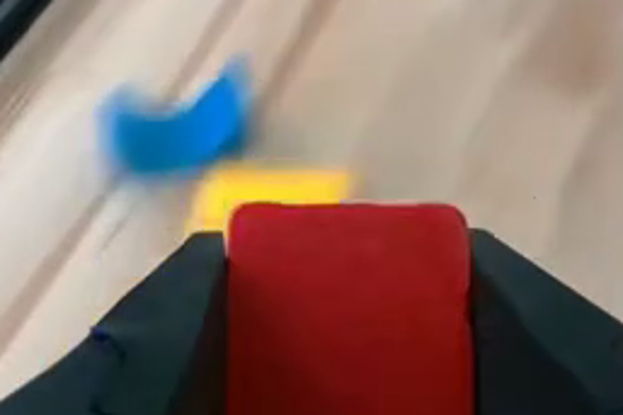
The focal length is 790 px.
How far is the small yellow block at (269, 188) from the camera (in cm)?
35.7
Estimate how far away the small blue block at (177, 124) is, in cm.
35.1
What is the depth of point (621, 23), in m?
0.392
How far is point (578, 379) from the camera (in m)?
0.068
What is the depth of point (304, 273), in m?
0.092
